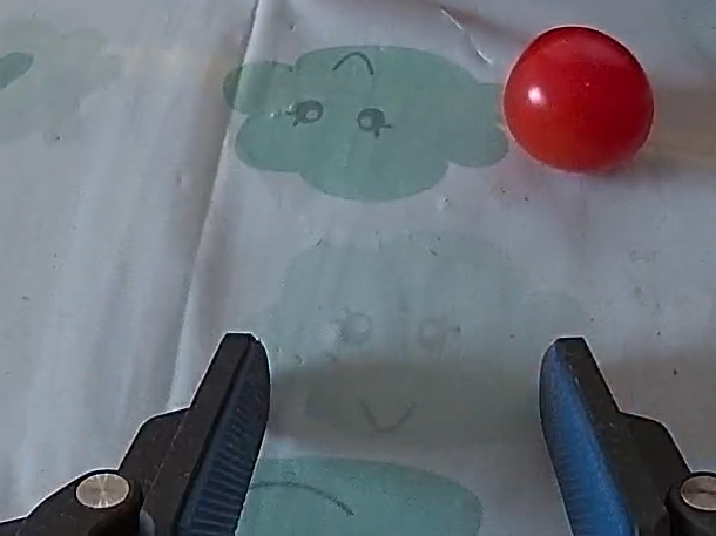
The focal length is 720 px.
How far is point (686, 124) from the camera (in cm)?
16.2
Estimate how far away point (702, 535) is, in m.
0.069
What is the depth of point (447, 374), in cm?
12.8
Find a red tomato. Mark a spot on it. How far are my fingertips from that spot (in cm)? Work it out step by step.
Where the fingertips would meet: at (399, 352), depth ~ 13.1 cm
Red tomato: at (575, 97), depth ~ 13.7 cm
Forward = object depth - fingertip depth = 13.7 - 13.1 = 0.6 cm
Right of the fingertips ~ 3.4 cm
Down from the fingertips ~ -4.8 cm
Total distance = sqrt(forward**2 + right**2 + down**2) = sqrt(0.6**2 + 3.4**2 + (-4.8)**2) = 5.9 cm
